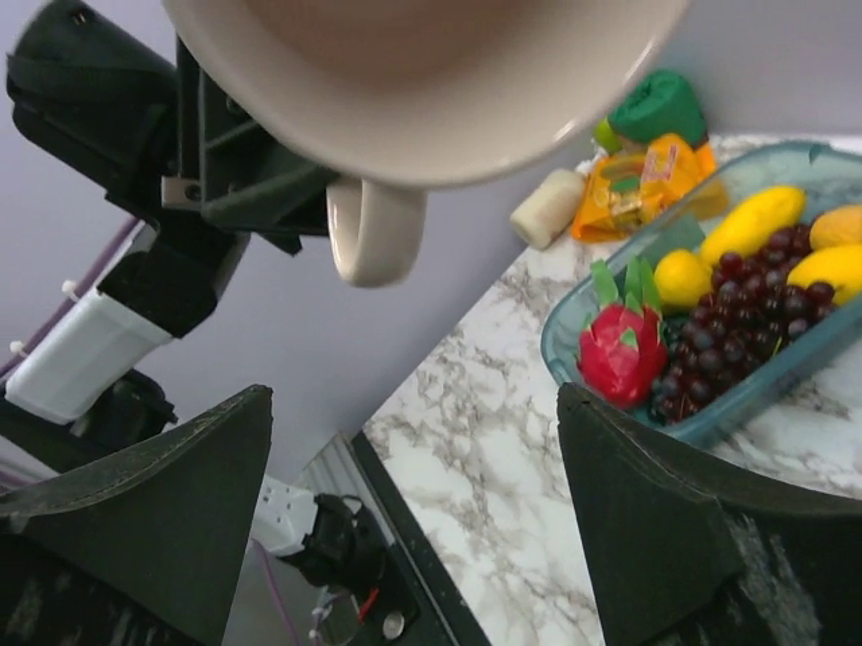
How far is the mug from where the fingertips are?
0.079 m.
